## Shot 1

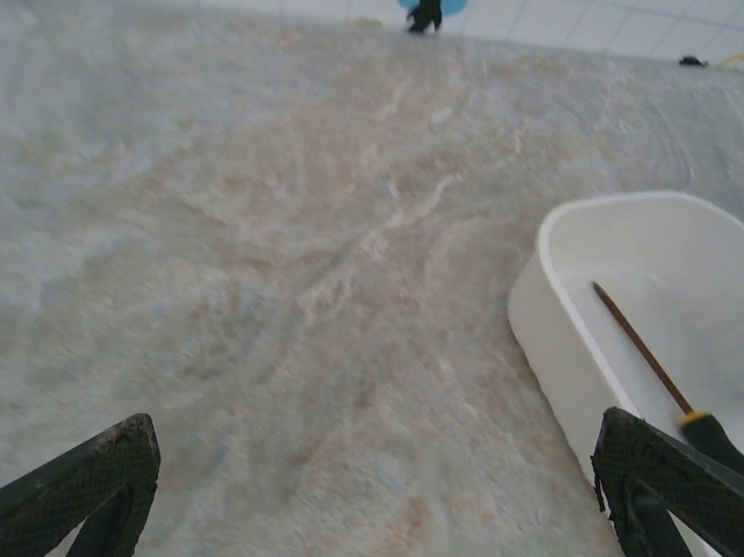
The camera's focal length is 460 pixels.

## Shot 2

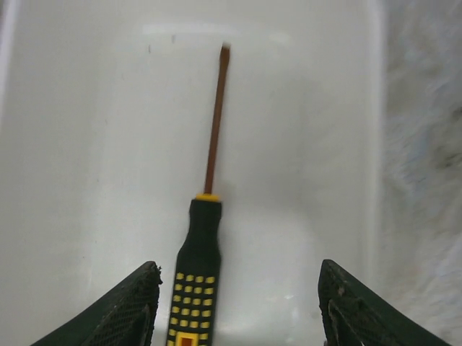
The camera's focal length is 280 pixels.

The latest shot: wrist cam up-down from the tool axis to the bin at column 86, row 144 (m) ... up 0.009
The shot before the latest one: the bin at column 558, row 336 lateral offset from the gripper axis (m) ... right 0.092
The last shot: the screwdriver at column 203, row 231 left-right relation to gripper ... left
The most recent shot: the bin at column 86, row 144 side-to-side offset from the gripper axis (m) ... left 0.100
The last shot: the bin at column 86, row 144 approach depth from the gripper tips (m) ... 0.104
